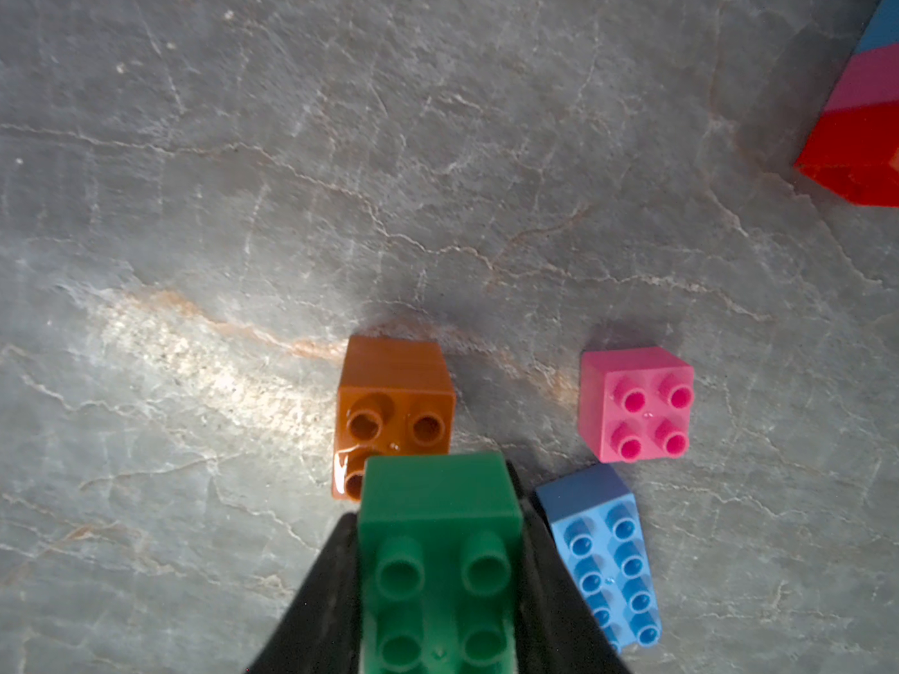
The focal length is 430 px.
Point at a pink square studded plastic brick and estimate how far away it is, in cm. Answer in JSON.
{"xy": [637, 385], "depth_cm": 14.1}
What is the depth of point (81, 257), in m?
0.132
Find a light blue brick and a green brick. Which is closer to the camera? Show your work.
Light blue brick: pixel (585, 501), depth ~ 15.7 cm
Green brick: pixel (439, 525), depth ~ 8.0 cm
Comparison: 8.0 < 15.7
Answer: green brick
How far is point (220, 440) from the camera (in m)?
0.151
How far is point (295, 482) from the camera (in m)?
0.158
